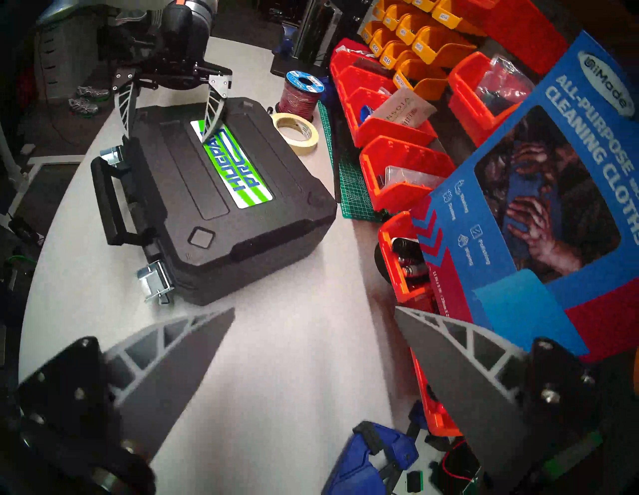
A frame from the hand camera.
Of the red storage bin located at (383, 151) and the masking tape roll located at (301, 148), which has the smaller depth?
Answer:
The red storage bin, by the look of it.
